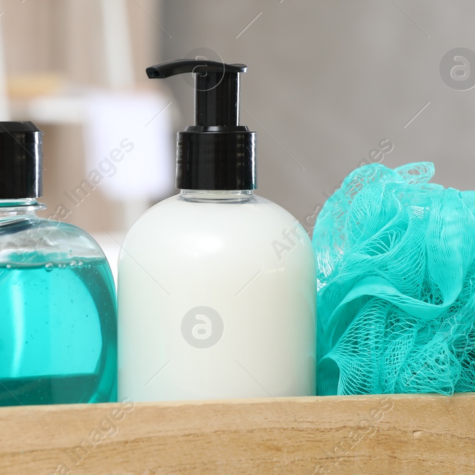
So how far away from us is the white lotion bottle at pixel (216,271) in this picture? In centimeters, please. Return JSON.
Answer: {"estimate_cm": 58.0}
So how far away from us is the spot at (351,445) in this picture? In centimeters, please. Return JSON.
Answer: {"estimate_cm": 57.2}
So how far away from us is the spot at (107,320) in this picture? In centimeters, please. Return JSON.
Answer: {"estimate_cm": 60.4}
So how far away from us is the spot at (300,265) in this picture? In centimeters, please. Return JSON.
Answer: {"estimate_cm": 59.2}
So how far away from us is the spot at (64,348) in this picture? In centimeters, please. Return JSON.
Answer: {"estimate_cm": 58.8}
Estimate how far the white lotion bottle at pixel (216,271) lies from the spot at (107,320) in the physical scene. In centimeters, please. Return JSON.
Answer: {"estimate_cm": 5.6}
